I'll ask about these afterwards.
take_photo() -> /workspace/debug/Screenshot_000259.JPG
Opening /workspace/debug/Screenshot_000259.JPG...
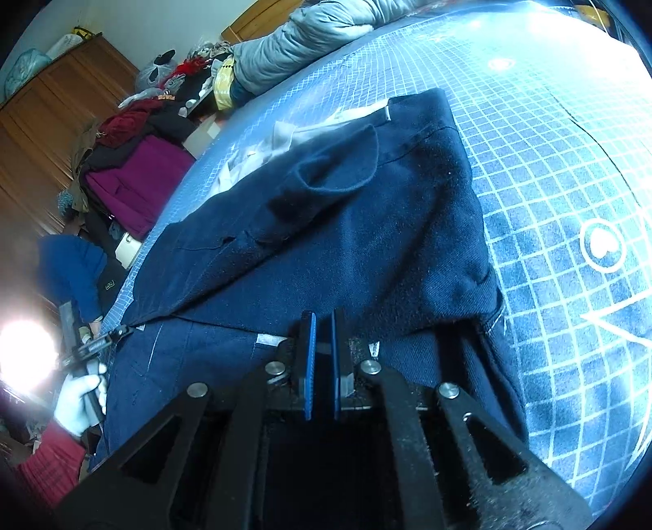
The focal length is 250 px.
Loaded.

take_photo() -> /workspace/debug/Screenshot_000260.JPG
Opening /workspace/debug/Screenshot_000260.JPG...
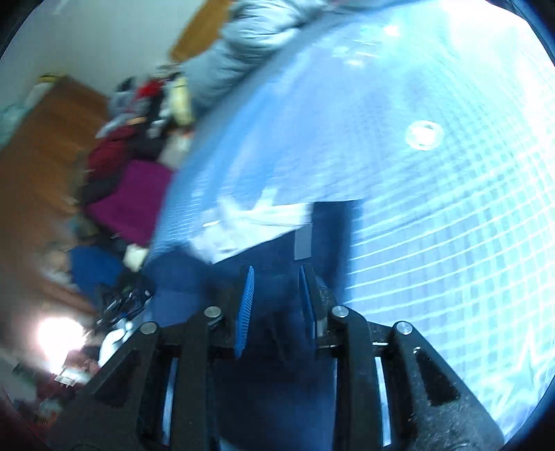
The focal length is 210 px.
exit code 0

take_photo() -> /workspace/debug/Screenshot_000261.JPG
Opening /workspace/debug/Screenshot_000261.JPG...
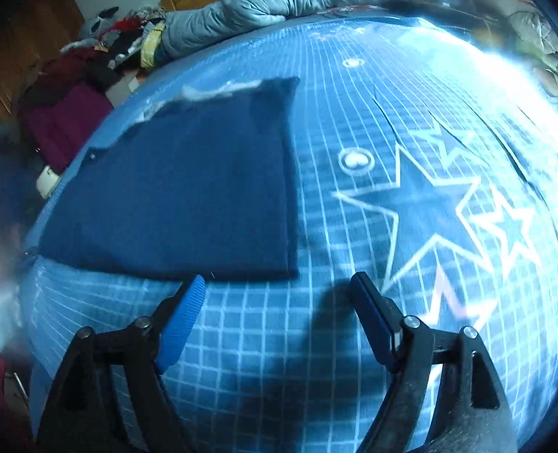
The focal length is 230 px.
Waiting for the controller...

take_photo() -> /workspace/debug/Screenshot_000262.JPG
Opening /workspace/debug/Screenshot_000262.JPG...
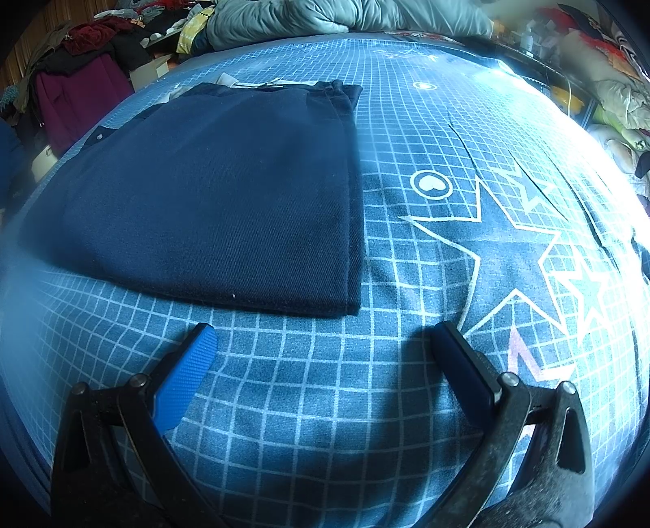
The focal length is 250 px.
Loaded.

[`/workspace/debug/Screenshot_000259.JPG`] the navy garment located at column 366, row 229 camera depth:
14.4 cm
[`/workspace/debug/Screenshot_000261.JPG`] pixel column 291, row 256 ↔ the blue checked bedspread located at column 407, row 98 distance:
22.1 cm
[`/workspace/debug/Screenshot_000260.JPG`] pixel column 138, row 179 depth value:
114.8 cm
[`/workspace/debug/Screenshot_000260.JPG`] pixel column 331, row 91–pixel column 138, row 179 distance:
126.7 cm
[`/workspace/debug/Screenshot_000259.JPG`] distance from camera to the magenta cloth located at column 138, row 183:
93.9 cm
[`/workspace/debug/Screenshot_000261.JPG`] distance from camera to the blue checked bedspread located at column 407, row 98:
19.6 cm
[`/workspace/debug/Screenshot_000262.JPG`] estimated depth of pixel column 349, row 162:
15.1 cm
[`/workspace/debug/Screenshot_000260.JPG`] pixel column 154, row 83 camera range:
125.9 cm
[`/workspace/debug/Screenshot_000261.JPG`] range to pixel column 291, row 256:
14.6 cm
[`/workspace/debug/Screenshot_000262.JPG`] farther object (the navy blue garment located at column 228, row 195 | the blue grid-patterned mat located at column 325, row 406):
the navy blue garment
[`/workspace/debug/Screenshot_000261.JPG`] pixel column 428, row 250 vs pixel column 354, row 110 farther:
pixel column 354, row 110
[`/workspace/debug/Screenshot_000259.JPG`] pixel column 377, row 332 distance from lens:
11.1 cm
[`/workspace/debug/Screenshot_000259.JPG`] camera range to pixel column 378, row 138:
17.8 cm
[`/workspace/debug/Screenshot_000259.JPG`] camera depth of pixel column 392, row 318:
10.8 cm
